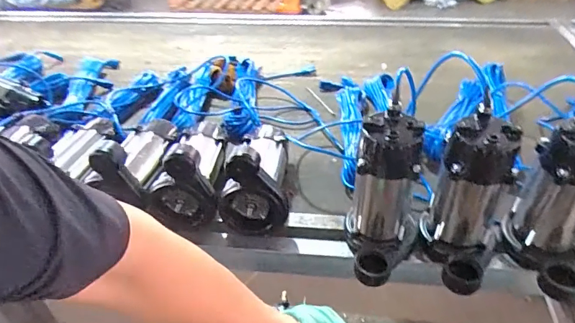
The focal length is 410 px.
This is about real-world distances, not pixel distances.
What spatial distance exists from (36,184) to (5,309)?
1.144 meters

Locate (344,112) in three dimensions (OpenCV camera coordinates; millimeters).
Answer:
(147, -128, 1065)

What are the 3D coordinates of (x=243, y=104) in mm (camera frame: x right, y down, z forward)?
(-113, -146, 1043)

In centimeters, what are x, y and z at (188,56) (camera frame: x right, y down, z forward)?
(-35.2, -37.4, 146.1)

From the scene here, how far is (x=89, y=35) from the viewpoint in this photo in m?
1.739

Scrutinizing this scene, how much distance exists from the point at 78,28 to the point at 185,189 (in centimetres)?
144.7

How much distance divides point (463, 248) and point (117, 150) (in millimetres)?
604

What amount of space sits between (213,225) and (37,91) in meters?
0.706

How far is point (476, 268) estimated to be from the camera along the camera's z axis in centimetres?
62.3

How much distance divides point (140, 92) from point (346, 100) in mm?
573

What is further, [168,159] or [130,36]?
[130,36]

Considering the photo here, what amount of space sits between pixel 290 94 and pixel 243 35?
20.53 inches

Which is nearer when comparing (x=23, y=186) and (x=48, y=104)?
(x=23, y=186)

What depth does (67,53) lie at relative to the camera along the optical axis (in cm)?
158.5

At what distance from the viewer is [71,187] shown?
12.31 inches

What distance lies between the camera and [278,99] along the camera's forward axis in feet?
3.757

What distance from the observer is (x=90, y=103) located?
1065 mm

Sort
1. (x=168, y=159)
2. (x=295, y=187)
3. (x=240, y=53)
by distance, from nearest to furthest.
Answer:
(x=168, y=159) → (x=295, y=187) → (x=240, y=53)

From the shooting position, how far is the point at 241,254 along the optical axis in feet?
2.378

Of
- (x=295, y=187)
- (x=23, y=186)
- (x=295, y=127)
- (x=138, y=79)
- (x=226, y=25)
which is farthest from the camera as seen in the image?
(x=226, y=25)

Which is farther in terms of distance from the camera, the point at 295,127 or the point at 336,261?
the point at 295,127

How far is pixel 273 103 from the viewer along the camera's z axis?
1.137 metres

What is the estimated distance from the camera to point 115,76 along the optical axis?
1.315 m
